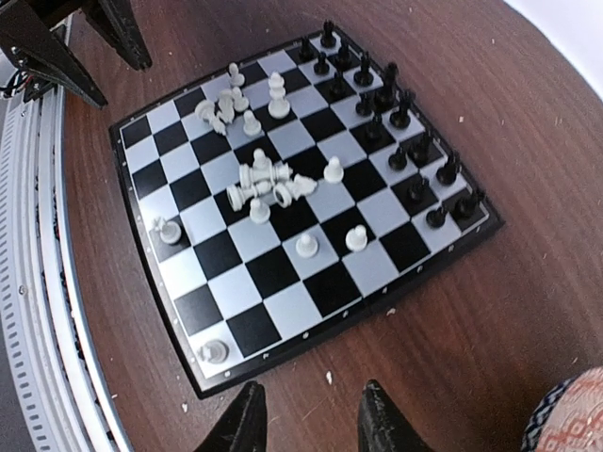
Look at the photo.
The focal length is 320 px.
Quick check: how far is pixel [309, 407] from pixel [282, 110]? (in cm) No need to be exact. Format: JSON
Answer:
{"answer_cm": 24}
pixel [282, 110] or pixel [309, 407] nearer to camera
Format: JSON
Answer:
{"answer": "pixel [309, 407]"}
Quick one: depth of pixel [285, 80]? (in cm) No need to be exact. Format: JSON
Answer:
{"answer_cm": 29}
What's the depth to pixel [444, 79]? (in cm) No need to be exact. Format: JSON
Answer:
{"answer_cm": 31}
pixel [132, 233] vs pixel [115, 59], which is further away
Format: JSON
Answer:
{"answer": "pixel [115, 59]"}
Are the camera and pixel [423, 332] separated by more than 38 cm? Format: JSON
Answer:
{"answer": false}
